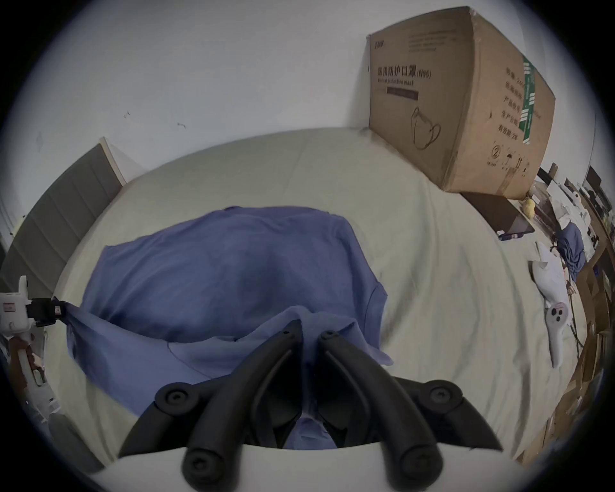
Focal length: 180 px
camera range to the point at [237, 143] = 68.2 cm
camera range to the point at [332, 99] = 65.6 cm
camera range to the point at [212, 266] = 23.7 cm
